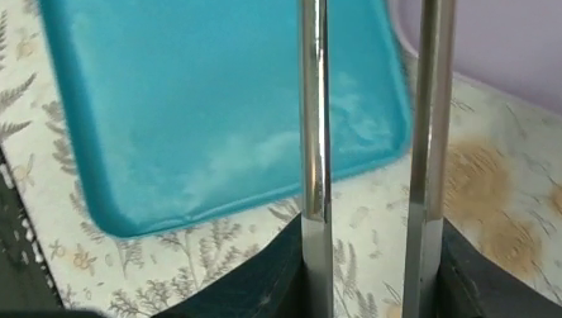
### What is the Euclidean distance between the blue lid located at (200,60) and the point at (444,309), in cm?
25.4

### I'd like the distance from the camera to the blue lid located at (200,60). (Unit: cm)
31.2

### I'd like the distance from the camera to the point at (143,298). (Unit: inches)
12.7

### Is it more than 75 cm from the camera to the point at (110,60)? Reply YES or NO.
NO

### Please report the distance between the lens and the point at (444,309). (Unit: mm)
79

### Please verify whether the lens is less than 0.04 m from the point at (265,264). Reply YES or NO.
NO

